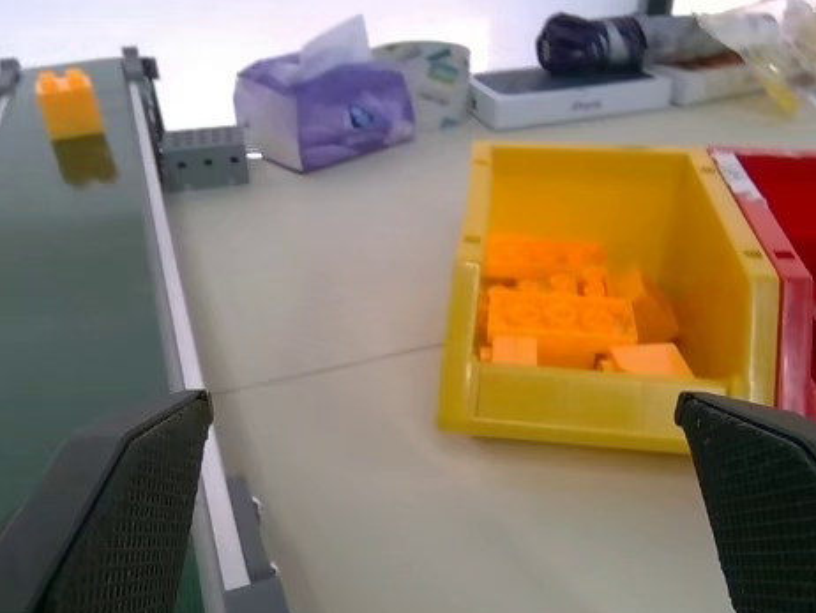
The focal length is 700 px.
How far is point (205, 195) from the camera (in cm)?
51.8
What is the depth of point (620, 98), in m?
0.620
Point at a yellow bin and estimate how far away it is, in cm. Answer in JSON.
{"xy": [612, 292], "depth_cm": 33.8}
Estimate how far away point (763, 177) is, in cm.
34.9
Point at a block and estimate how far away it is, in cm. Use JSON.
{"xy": [66, 98], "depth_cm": 42.1}
